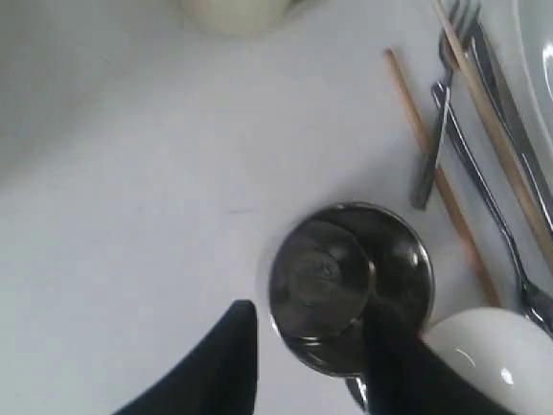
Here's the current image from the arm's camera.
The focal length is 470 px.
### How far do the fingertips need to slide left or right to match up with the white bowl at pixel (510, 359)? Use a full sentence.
The TCP must translate sideways to align with the white bowl at pixel (510, 359), by 0.121 metres to the right.

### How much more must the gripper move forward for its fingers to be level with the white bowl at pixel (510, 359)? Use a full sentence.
Along the tool axis, the white bowl at pixel (510, 359) sits beyond the tool tip by 0.134 metres.

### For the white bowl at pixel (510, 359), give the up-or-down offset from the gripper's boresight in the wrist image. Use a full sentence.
Relative to where the jaws point in the wrist view, the white bowl at pixel (510, 359) is 0.112 metres down.

